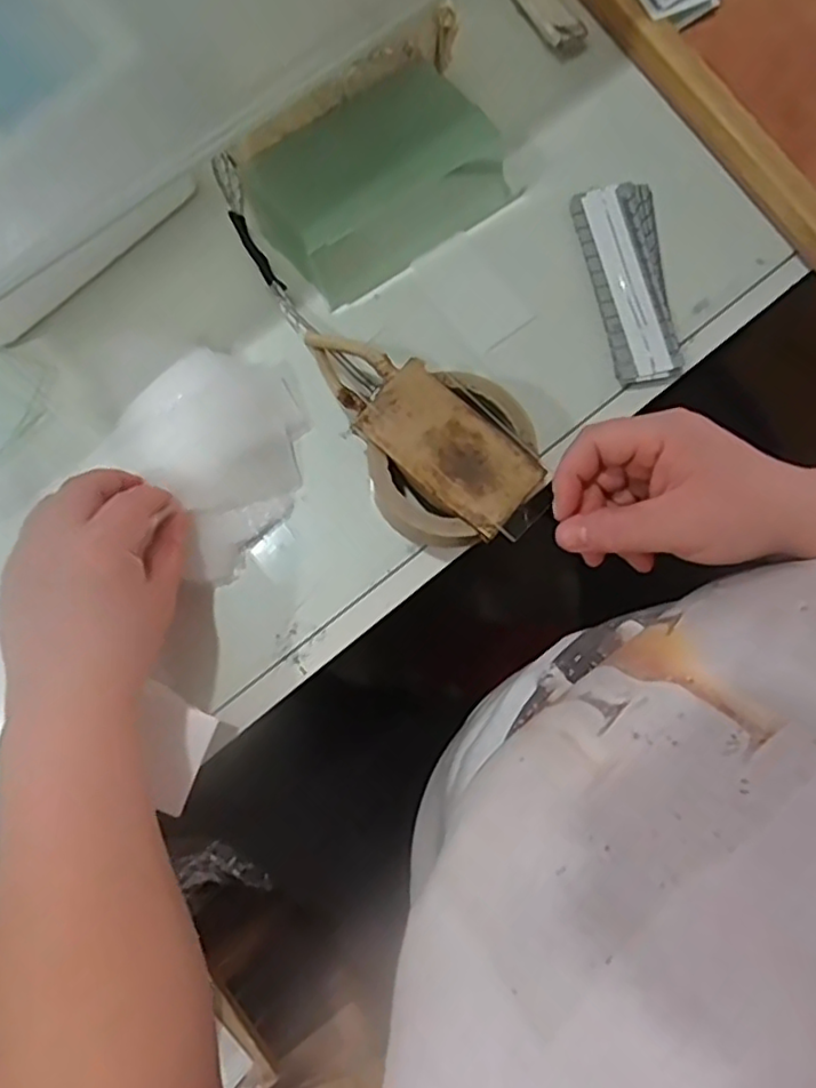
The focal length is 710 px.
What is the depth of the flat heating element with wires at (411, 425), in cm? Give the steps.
Edges: (304, 337), (523, 505)
Physical size ≈ 15.7 cm
Apparent size = √((523 − 304)² + (505 − 337)²) = 276 px
Depth = focal length × physical size ÷ apparent size = 710 × 15.7 ÷ 276 = 40.4 cm
